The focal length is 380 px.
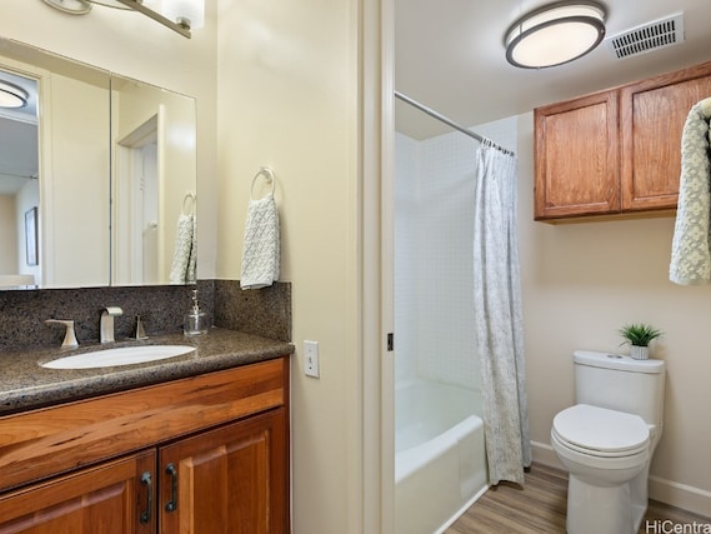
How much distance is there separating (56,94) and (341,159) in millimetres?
1036

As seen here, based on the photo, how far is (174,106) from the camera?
1.56m

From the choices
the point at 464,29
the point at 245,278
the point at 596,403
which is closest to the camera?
the point at 245,278

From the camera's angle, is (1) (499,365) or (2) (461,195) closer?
(1) (499,365)

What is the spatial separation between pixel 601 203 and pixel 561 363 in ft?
3.33

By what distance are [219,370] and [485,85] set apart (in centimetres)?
200

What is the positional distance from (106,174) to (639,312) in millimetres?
2682

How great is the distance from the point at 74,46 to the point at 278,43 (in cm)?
72

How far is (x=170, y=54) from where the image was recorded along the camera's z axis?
5.13ft

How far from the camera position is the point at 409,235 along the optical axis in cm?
281

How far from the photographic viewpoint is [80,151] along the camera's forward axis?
135 centimetres

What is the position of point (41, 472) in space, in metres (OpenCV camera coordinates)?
(-0.70, 0.45, 0.83)

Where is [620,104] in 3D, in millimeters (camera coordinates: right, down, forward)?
(1325, -813, 1920)

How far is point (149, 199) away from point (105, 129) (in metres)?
0.29

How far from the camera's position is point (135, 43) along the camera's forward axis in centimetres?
147

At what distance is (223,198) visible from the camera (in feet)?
5.45

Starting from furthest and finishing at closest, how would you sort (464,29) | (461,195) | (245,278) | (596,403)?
(461,195) → (596,403) → (464,29) → (245,278)

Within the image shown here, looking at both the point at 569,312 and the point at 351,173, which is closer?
the point at 351,173

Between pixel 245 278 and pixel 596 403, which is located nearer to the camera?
pixel 245 278

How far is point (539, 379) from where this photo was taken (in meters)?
2.48

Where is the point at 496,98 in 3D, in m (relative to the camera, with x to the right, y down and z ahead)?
(0.84, -1.00, 2.27)

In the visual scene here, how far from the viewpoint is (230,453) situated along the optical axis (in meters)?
1.14

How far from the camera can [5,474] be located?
784 millimetres
